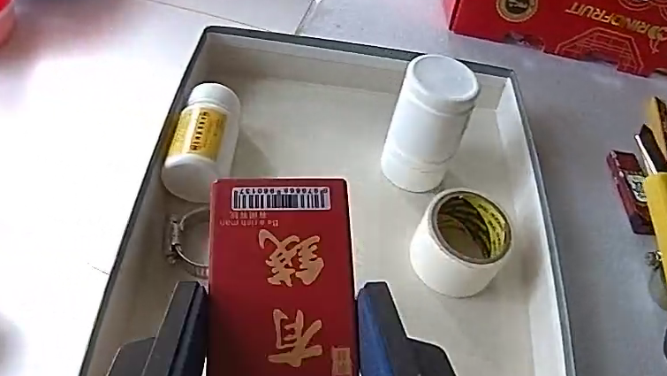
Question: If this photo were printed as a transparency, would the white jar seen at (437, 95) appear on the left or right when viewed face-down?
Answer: left

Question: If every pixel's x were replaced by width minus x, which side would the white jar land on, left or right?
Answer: left

